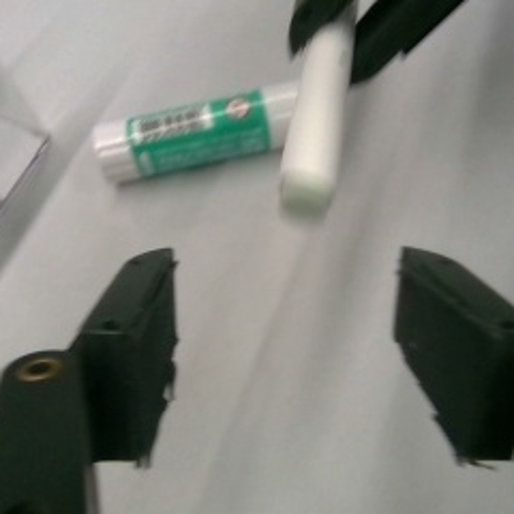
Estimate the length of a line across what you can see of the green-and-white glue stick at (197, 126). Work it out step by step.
Actual size ≈ 2.4 cm
Edges: (192, 104), (206, 163)
Apparent size = √((206 - 192)² + (163 - 104)²) = 61 px
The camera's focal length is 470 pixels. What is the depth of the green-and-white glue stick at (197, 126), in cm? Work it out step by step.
Distance = focal length × actual size / apparent size = 470 × 2.4 / 61 = 18.5 cm
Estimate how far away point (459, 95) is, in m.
0.210
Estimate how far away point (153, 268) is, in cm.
9.3
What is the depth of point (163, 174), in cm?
20.7
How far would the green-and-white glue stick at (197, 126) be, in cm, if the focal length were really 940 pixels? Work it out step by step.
Distance = focal length × actual size / apparent size = 940 × 2.4 / 61 = 37.0 cm
